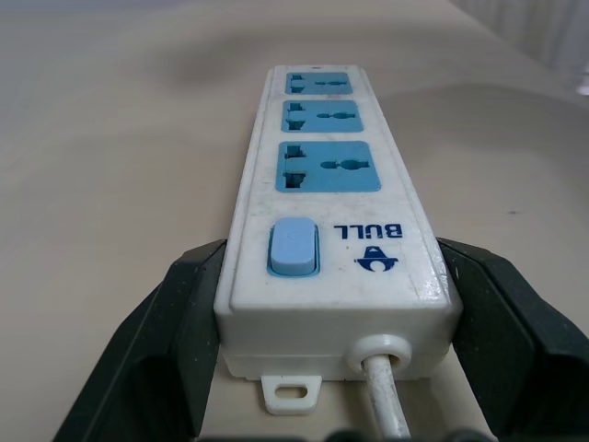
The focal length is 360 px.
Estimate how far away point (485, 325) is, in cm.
7.1
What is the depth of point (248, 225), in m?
0.097
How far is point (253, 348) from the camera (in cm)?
8.6
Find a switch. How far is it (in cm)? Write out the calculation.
Pixel: (293, 249)
Endpoints: (271, 246), (317, 246)
Apparent span = 317 - 271 = 46 px
True span: about 1.1 cm
Distance from the camera = focal length * true span / apparent span = 360 * 1.1 / 46 = 8.6 cm
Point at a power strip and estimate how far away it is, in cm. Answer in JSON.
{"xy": [334, 281], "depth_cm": 8.2}
